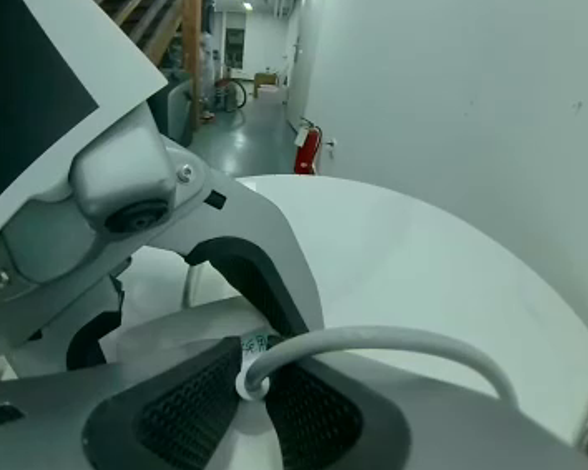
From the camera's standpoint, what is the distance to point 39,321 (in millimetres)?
67

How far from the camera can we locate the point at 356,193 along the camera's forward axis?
1.124 ft

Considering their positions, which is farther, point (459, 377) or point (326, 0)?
point (326, 0)

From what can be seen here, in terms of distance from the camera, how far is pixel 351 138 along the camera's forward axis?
1.136 metres

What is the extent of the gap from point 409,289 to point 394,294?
0.75 inches

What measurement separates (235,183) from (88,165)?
0.069m

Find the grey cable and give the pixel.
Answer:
(389, 346)

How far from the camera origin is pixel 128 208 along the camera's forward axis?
6.5 centimetres

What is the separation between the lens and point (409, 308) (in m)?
0.207

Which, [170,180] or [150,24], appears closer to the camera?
[170,180]

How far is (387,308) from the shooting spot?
0.669 ft

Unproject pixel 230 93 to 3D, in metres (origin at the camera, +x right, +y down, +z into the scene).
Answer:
(-0.781, -1.800, 2.791)

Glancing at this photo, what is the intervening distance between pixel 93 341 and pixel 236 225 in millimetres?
92

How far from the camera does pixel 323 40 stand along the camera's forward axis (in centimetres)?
155.2

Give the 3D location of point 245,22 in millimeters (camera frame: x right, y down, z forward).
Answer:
(-626, -3106, 2844)

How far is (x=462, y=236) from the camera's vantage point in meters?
0.306

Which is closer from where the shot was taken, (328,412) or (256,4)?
(328,412)

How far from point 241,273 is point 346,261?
123 mm
